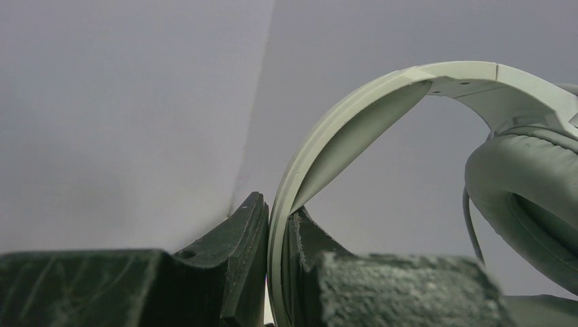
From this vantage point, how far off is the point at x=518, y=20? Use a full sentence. The distance between the lens and the point at x=518, y=20 is 358 mm.
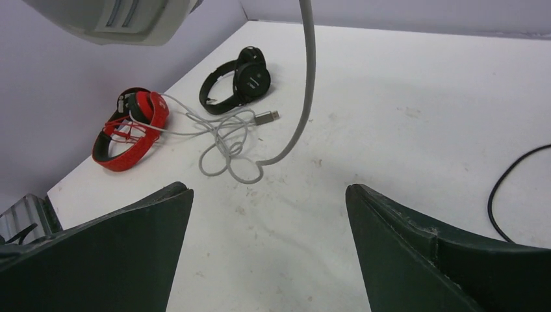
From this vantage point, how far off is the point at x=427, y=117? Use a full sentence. The distance between the lens and the point at x=427, y=117 is 404 mm.
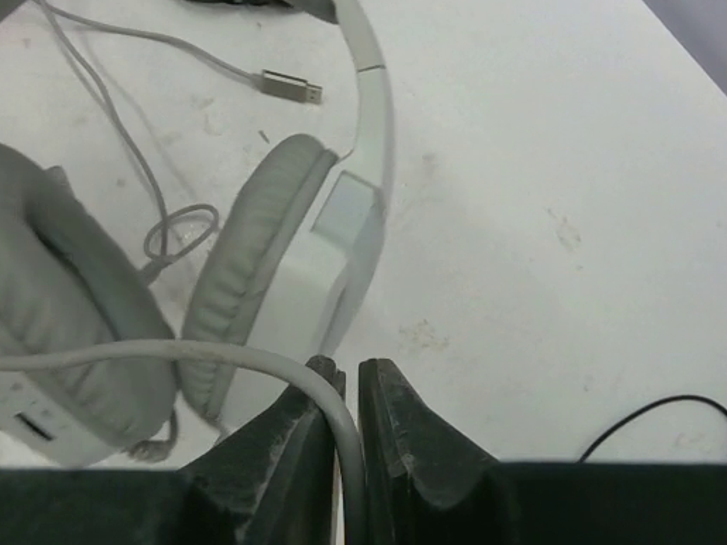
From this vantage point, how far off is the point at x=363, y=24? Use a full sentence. The distance between the lens and the point at x=363, y=24 is 217 mm.
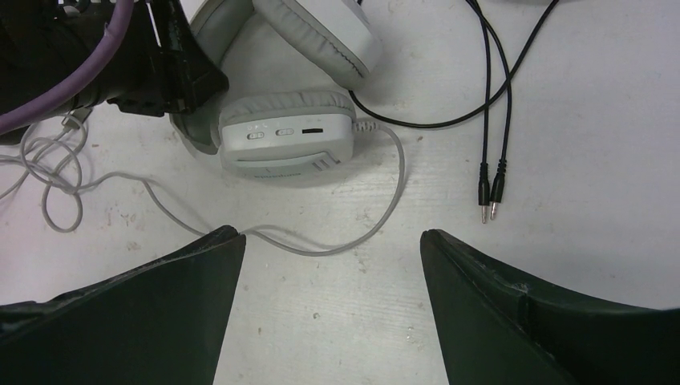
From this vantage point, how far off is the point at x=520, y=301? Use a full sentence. The distance between the lens and the point at x=520, y=301 is 71 mm.
